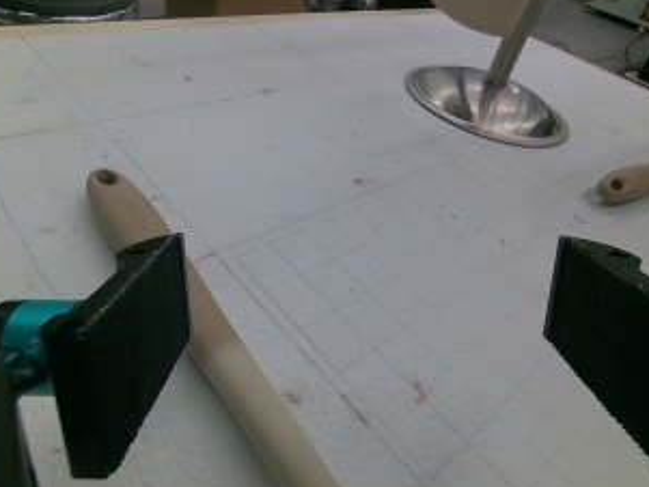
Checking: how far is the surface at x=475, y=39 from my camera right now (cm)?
57.5 cm.
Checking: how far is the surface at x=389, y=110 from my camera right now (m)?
0.364 m.
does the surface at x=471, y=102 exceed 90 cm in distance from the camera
No.
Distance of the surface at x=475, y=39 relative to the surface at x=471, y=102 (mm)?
235 mm.
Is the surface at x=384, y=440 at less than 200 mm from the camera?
Yes.
